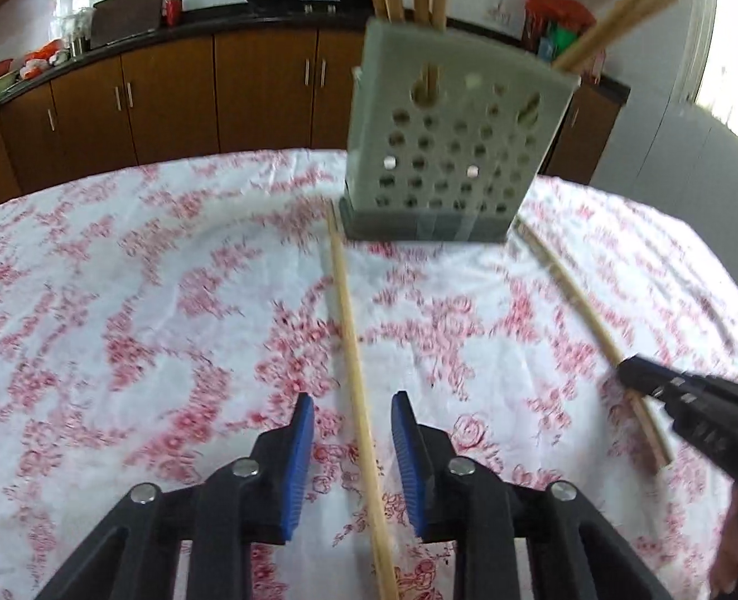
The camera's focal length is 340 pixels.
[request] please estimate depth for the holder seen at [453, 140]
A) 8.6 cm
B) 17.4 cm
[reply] B)
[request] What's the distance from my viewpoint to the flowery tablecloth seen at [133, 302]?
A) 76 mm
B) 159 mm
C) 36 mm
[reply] B)
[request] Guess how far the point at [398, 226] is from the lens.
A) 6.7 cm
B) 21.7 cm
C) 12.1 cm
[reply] B)
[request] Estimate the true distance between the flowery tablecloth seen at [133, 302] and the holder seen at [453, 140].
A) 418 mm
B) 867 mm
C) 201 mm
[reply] C)
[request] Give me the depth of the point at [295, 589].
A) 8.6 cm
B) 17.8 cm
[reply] A)
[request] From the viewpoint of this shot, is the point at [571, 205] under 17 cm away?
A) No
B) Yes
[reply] A)
